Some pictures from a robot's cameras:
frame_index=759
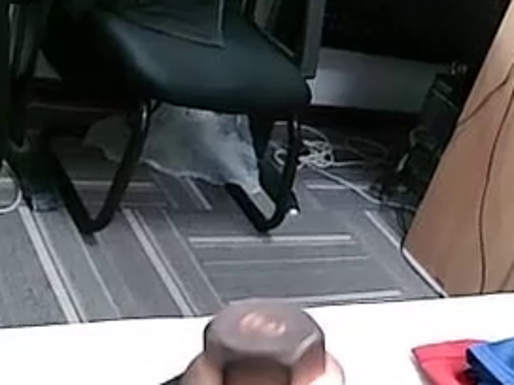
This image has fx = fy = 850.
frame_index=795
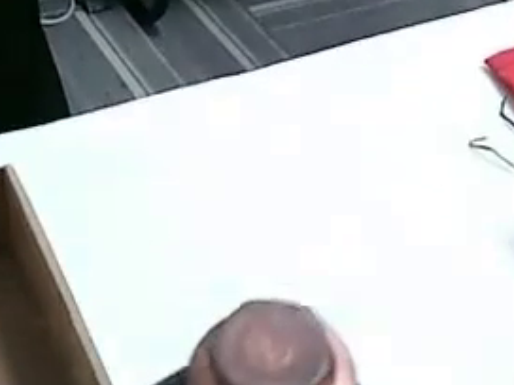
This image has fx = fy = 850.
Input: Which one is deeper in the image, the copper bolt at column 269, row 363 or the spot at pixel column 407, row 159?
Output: the spot at pixel column 407, row 159
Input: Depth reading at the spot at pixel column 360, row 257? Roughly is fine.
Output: 0.4 m
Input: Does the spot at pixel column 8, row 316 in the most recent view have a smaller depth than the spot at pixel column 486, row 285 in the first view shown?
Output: yes
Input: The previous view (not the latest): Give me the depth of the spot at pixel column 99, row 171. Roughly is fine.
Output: 1.9 m
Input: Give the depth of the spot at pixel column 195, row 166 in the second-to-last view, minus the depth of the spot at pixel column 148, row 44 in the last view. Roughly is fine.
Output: 0.4 m
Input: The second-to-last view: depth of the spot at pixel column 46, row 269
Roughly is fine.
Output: 1.6 m
